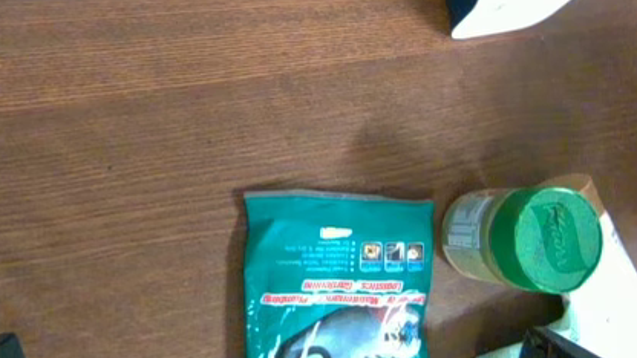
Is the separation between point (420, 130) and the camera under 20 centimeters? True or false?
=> False
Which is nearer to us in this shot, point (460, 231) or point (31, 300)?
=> Point (31, 300)
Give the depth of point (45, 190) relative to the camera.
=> 30.4 centimeters
